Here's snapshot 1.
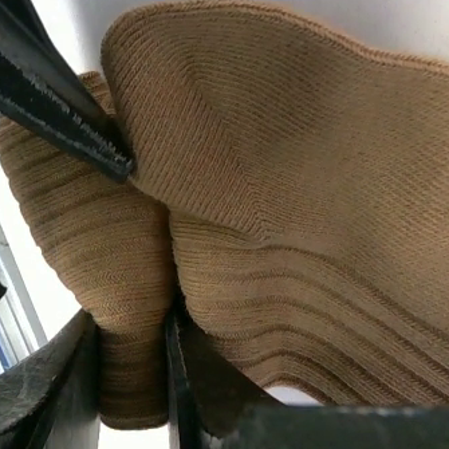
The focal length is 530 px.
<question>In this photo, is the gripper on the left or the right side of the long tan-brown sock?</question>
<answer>left</answer>
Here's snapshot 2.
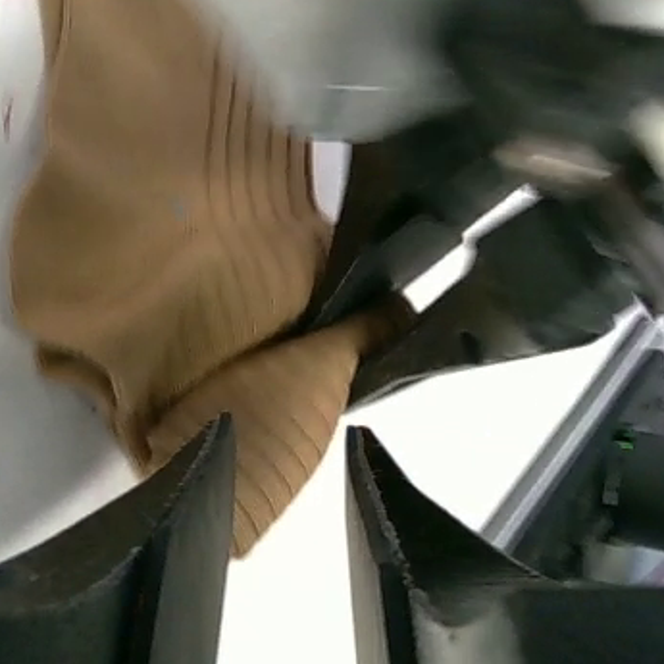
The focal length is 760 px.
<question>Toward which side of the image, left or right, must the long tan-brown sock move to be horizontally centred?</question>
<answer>right</answer>
